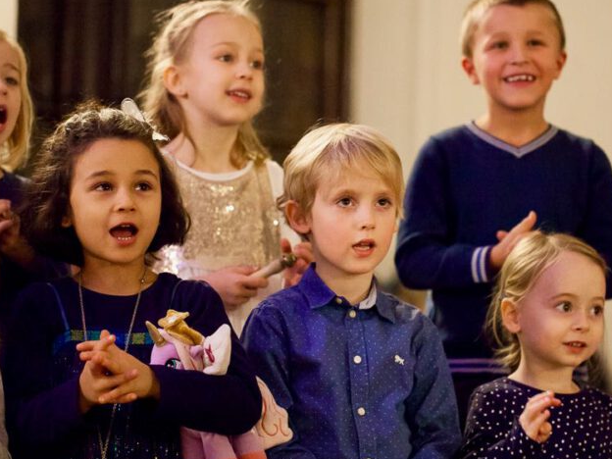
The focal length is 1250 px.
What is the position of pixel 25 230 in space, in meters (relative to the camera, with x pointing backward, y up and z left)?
(-2.59, 0.00, 0.58)

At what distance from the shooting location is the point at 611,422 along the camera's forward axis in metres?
2.79

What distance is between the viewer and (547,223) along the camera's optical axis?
3.22m

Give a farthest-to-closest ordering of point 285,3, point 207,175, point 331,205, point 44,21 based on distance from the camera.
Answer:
point 285,3, point 44,21, point 207,175, point 331,205

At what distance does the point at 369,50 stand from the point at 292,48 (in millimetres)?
361

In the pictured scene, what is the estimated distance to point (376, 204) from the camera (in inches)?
105

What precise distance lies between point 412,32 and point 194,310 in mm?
3177

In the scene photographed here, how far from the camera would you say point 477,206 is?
3236mm

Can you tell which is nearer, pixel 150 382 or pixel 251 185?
pixel 150 382

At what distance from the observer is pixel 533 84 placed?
330 centimetres

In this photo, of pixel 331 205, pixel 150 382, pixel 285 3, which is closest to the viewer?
pixel 150 382

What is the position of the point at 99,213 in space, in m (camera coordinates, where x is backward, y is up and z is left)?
(-2.45, 0.03, 0.40)

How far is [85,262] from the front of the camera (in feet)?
8.28

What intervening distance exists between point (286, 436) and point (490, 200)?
41.4 inches

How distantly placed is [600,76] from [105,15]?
2.26 meters

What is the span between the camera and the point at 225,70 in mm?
3201

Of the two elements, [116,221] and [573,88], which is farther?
[573,88]

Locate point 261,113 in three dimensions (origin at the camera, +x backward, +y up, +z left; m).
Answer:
(-5.22, 0.48, 0.19)

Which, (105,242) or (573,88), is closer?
(105,242)

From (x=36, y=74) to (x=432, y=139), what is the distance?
1733mm

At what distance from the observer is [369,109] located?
5.50m

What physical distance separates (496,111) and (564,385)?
86 centimetres

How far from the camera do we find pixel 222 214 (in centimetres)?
315
